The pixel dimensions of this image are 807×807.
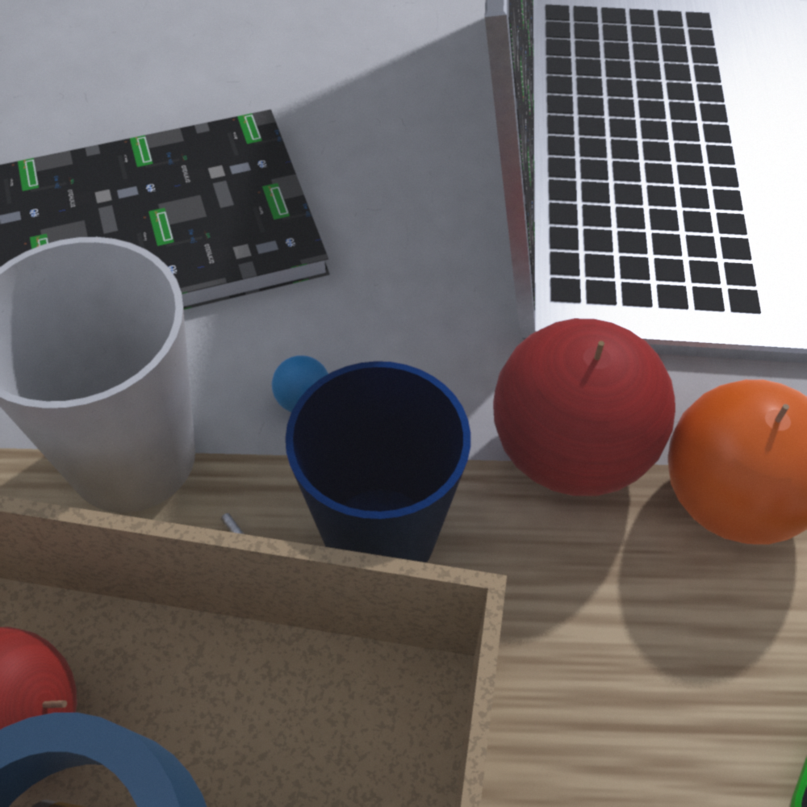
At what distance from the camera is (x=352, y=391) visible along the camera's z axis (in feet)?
1.335

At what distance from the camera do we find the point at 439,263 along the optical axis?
0.550 metres

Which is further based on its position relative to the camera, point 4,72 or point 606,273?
point 4,72

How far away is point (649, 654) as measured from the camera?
1.386 ft

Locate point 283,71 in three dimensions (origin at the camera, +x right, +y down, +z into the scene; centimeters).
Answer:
(-7.9, -21.9, 64.3)

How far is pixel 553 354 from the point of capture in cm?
42.2

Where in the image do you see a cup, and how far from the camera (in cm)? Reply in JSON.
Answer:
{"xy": [89, 347], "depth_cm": 45.1}

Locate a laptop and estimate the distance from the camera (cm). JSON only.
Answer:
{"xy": [657, 169], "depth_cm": 57.6}

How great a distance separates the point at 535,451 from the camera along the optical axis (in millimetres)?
423

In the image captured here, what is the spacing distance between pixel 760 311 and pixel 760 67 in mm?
209

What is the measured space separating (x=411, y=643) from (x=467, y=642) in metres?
0.026

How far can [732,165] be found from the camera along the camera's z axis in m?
0.580

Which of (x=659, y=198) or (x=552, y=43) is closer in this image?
(x=659, y=198)

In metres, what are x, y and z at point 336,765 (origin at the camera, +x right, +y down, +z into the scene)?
(-0.027, 0.145, 0.392)

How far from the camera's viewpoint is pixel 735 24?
2.155 feet

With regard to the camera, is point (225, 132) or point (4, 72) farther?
point (4, 72)

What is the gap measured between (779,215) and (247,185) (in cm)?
30.5

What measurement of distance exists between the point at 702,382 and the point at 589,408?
0.124 m

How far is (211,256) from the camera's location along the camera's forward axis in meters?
0.533
